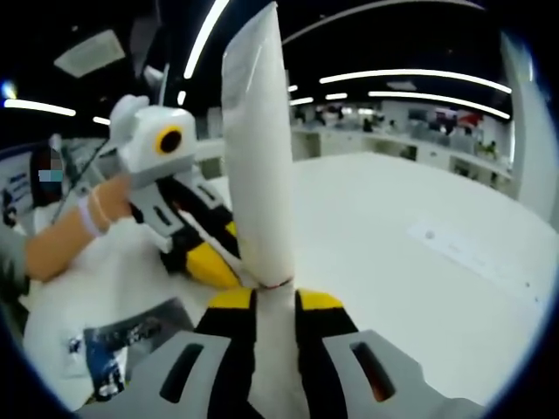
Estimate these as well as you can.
What depth would a depth sensor at the camera report for the spot at (181,113)?
1) 139mm
2) 41mm
3) 75mm
Answer: 1)
If I'm looking through this camera, how far away is the spot at (276,361)?
1) 26mm
2) 48mm
3) 89mm
4) 167mm
Answer: 3)
Could you tell me how far apart the spot at (407,166) and the spot at (276,361) really are?
1) 686mm
2) 399mm
Answer: 1)
What is the depth value of the spot at (334,269)?
1) 103mm
2) 257mm
3) 163mm
Answer: 3)
The spot at (407,166) is how far from the camera?
1) 300mm
2) 1630mm
3) 528mm
4) 928mm
Answer: 3)
distance the spot at (339,151) and the spot at (334,269)
1) 5815mm
2) 2723mm
3) 1275mm
Answer: 2)
